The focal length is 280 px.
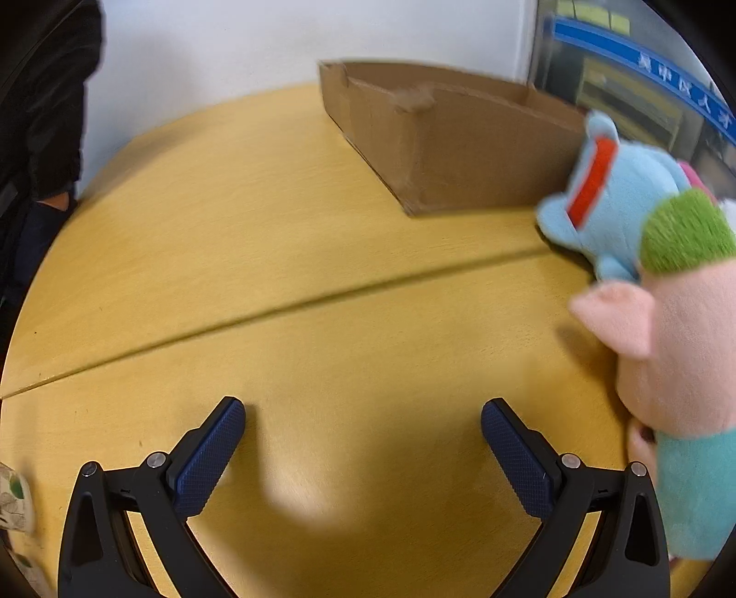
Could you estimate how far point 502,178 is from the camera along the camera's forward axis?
0.607ft

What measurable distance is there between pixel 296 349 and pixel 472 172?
0.169 m

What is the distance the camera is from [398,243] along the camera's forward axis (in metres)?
0.199

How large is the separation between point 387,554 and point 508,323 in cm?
14.8

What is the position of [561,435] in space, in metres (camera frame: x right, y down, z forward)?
(0.110, 0.067, 0.120)

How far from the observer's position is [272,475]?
114mm

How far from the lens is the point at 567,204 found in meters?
0.172

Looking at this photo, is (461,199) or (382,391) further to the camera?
(461,199)

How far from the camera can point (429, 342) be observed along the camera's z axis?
0.510 ft

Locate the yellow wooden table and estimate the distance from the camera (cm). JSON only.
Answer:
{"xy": [275, 239], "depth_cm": 20.2}

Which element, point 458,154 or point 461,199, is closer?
point 458,154

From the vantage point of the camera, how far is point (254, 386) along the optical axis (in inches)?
5.49

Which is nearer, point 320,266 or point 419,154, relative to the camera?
point 419,154

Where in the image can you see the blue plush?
[617,198]

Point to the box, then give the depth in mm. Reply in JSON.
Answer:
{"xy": [460, 137], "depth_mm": 148}

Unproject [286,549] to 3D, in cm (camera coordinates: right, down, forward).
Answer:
(-3.5, 10.5, 9.3)

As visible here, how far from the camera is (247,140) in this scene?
0.334 metres

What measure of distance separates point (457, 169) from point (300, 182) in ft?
0.500

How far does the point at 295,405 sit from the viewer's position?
0.441ft

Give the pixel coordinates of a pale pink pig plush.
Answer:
(680, 350)

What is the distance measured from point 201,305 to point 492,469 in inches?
7.84
